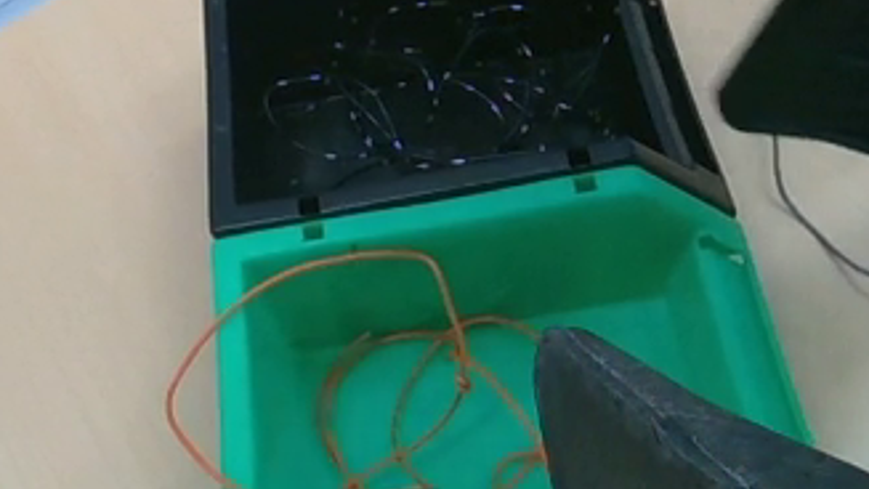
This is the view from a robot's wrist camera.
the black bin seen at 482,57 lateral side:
right
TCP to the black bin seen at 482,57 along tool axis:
0.244 meters
